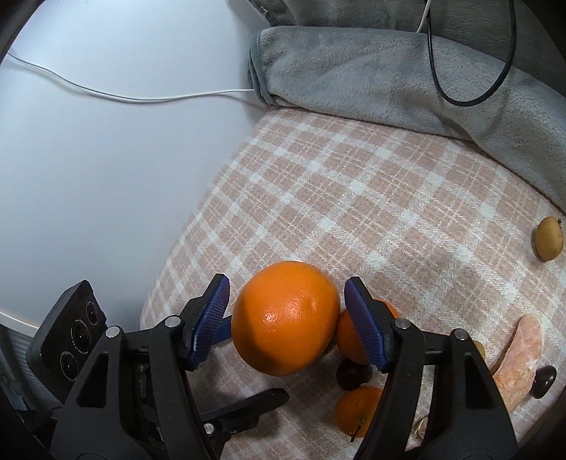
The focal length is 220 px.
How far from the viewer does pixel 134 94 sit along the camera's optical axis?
167 millimetres

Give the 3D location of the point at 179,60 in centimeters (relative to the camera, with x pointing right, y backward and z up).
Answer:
(-12.1, -17.6, 18.7)

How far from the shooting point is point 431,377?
8.8 cm

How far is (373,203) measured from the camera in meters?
0.153

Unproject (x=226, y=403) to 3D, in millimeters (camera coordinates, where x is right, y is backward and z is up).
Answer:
(-54, -145, -166)

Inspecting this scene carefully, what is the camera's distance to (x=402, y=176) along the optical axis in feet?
0.480

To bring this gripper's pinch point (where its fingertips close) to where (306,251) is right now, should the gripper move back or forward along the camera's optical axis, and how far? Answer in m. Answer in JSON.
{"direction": "forward", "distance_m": 0.038}

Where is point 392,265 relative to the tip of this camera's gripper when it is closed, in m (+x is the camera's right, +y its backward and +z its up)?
(0.071, -0.002, 0.008)

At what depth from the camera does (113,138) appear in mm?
175

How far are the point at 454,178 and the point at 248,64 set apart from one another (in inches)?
9.76

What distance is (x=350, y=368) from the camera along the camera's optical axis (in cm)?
10.9

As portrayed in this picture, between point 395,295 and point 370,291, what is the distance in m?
0.017

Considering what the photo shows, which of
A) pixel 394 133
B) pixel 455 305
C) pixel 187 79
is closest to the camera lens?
pixel 455 305

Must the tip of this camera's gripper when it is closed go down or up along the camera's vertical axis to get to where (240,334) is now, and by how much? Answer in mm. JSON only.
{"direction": "down", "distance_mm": 25}

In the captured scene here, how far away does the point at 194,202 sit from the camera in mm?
289

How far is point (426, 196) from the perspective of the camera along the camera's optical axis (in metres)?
0.132

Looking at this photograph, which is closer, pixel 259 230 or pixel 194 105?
pixel 259 230

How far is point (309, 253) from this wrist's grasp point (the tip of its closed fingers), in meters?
0.043

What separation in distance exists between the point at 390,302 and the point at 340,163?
0.119 meters

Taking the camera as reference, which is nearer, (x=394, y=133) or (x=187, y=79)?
(x=394, y=133)

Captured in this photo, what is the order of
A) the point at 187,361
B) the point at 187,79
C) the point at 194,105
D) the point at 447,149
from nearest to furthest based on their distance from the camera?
the point at 187,361 → the point at 447,149 → the point at 187,79 → the point at 194,105

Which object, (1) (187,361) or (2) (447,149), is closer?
(1) (187,361)

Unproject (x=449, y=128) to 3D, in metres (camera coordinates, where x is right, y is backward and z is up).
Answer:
(0.132, -0.125, 0.076)

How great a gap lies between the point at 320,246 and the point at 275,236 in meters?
0.044

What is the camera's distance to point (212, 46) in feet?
0.618

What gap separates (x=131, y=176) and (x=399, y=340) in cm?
28.8

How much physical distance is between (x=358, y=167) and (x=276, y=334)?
139 millimetres
